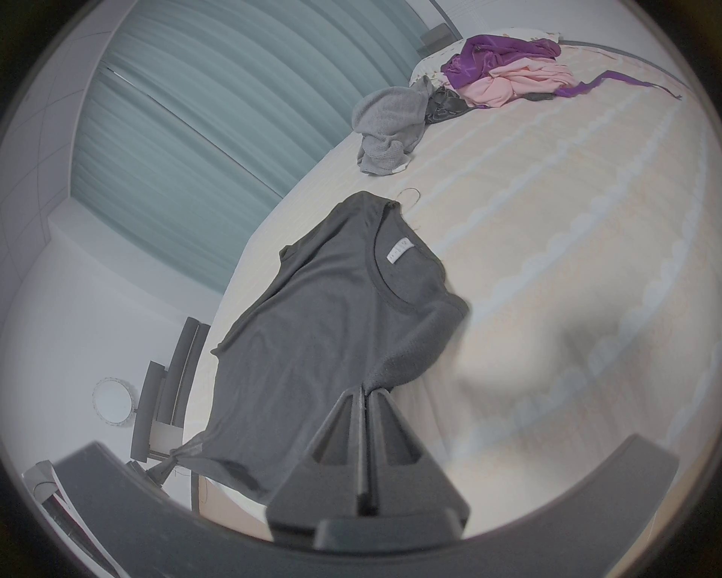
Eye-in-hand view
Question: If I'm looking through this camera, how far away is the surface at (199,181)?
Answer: 1220 millimetres

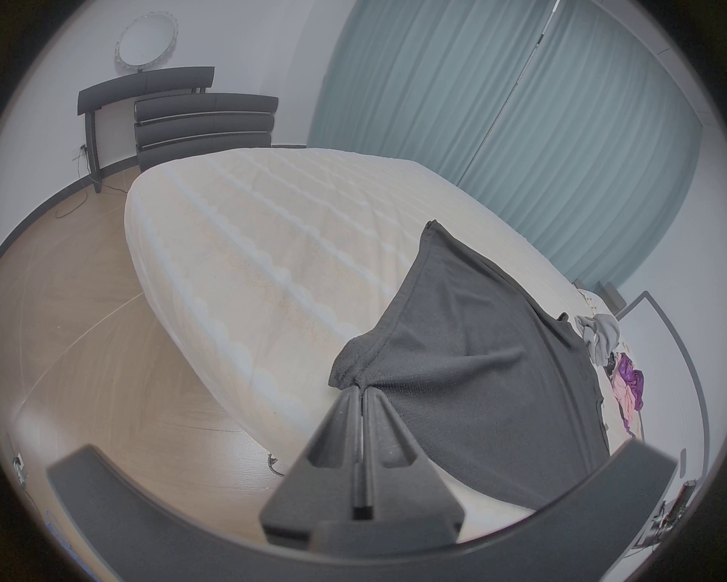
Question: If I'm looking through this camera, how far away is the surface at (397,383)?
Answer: 135 millimetres

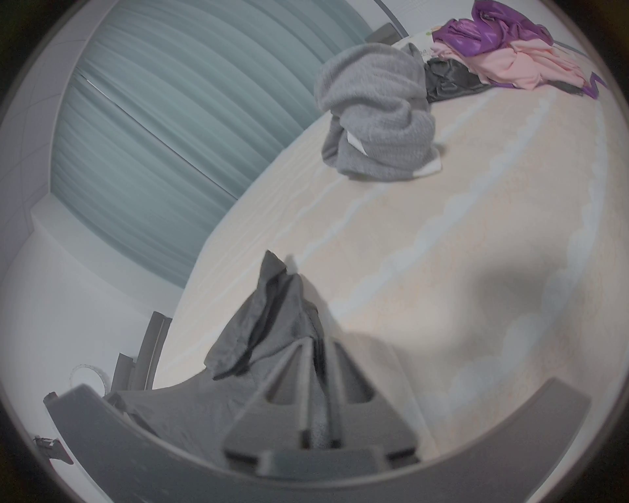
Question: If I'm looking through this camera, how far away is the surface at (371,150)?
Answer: 131 millimetres

